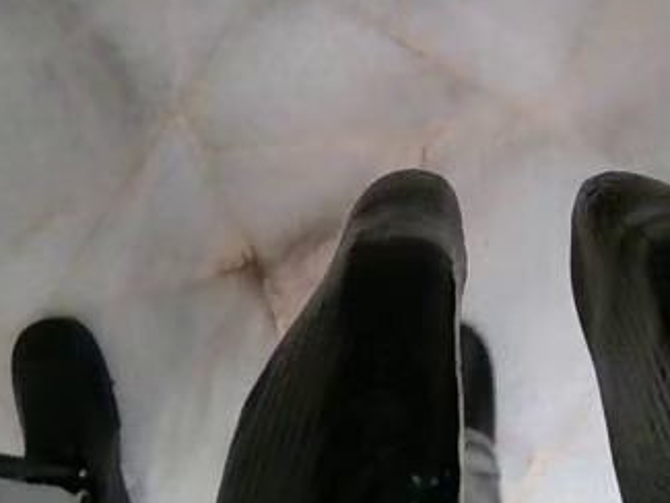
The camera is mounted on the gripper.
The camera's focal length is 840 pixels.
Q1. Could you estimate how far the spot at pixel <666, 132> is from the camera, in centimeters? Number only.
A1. 64.9

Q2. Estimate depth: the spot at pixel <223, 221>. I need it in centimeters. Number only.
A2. 67.0

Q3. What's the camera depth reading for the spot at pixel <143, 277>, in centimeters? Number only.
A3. 67.2

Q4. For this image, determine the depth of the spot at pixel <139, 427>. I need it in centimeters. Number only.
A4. 66.7

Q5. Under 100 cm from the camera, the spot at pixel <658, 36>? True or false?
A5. True

